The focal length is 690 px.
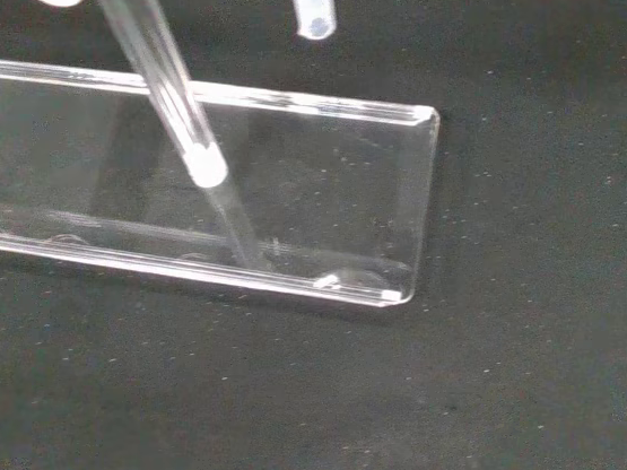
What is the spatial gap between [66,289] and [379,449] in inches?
5.91

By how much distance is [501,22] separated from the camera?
0.345m

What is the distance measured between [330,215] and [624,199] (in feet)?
0.420

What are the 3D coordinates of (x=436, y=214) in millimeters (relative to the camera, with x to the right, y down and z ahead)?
(55, -9, 305)

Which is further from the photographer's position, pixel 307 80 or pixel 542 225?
pixel 307 80

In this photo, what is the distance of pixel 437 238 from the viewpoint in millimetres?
300

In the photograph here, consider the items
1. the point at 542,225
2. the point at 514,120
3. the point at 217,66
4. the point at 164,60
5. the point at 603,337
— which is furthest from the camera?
the point at 217,66

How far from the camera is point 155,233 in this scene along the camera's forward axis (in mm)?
311

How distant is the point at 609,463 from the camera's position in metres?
0.258

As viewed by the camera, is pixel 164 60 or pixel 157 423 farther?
pixel 157 423

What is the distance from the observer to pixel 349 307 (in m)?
0.290

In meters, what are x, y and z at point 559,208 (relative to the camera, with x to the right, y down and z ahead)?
(0.107, -0.012, 0.301)

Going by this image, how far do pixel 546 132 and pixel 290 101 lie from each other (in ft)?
0.395

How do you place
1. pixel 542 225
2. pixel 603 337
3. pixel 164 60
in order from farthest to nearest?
1. pixel 542 225
2. pixel 603 337
3. pixel 164 60

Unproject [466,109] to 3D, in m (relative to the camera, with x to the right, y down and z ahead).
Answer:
(0.072, -0.060, 0.326)

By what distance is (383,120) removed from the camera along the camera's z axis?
0.324m

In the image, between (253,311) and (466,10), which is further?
(466,10)

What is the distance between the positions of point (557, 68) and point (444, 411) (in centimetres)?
17.4

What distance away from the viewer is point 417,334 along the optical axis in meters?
0.283

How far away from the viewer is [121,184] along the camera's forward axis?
1.056 feet

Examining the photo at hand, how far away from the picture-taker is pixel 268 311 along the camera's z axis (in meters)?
0.293

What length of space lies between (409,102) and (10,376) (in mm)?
214

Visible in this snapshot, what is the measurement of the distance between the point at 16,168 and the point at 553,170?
0.248 meters
